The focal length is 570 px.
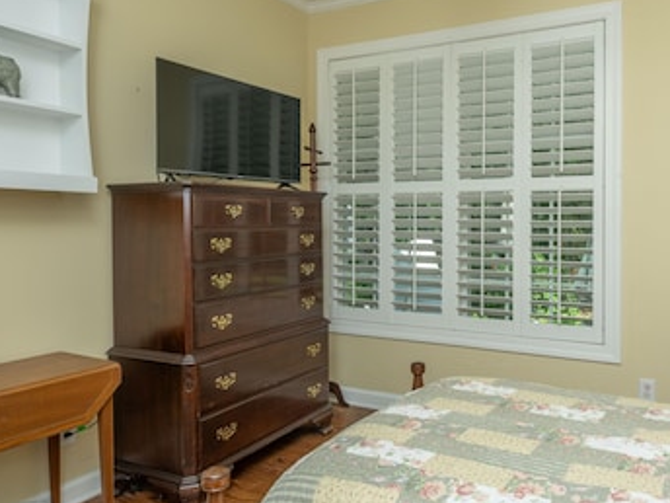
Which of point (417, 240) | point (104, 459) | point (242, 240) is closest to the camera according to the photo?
point (104, 459)

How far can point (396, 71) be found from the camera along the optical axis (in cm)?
363

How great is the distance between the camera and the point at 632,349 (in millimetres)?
2866

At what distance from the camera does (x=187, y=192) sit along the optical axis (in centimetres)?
256

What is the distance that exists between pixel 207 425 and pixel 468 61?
7.98ft

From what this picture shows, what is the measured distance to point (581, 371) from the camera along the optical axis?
303cm

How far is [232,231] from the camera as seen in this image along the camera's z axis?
109 inches

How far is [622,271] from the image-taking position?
289cm

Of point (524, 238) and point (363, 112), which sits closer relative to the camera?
point (524, 238)

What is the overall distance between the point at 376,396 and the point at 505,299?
1.12 metres

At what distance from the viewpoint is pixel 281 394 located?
3.07m

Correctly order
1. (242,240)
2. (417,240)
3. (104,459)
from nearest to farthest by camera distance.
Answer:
(104,459), (242,240), (417,240)

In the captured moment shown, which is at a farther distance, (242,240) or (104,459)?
(242,240)

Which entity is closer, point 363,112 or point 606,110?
point 606,110

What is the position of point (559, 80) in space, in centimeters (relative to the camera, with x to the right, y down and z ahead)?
(125, -95, 302)

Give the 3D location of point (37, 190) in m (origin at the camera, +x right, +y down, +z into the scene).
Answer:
(-1.16, -0.25, 2.51)

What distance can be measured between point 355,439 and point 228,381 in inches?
50.9

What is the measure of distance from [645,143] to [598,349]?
1136mm

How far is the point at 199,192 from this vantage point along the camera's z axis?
259 centimetres

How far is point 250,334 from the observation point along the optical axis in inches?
114

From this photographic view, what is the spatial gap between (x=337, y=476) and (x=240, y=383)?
1.52 m

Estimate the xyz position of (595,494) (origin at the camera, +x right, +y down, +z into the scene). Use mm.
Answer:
(570, 532, 1188)

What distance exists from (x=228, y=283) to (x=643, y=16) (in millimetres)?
2502
